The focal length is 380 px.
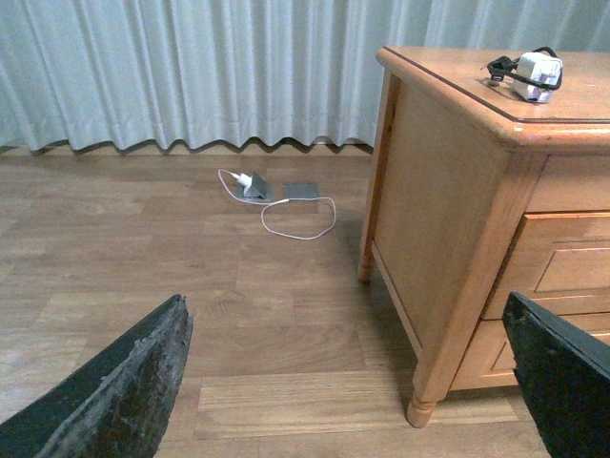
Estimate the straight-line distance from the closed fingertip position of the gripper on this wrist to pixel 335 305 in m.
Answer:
0.79

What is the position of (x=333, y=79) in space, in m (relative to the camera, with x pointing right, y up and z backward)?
(0.112, 0.621, -1.520)

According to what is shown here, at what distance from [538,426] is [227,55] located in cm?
153.2

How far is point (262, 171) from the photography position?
1.48m

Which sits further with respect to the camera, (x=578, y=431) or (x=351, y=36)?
(x=351, y=36)

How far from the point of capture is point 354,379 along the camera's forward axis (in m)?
0.71

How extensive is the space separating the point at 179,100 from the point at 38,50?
0.48 m

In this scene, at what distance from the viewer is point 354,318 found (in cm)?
84.7

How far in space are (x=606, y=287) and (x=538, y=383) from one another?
496 millimetres

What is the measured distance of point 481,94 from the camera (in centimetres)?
37.9

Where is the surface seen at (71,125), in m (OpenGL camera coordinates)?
(-0.912, 0.427, -1.475)

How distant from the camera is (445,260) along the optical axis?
0.48m

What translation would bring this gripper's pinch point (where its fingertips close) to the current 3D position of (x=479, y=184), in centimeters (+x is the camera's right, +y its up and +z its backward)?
(16.9, 7.2, -28.4)

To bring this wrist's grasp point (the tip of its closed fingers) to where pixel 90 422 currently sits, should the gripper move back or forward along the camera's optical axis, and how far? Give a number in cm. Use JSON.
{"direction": "back", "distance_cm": 3.7}

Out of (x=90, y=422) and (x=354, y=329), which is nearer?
(x=90, y=422)

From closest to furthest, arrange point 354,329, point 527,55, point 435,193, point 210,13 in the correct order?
1. point 527,55
2. point 435,193
3. point 354,329
4. point 210,13

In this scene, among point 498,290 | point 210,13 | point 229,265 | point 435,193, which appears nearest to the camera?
point 498,290

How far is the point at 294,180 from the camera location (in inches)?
55.74

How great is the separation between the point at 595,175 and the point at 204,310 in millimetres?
739

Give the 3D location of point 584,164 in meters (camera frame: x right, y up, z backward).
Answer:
(0.259, 0.065, -0.349)

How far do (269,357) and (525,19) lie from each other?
1.53 meters

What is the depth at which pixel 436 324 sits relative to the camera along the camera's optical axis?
1.679ft

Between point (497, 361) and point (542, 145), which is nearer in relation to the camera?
point (542, 145)

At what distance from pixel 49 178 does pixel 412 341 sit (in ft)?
4.50

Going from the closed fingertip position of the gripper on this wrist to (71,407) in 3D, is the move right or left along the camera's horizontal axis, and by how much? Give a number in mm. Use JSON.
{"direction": "left", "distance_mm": 48}

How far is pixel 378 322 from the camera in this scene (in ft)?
2.74

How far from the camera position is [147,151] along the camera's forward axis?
159.9cm
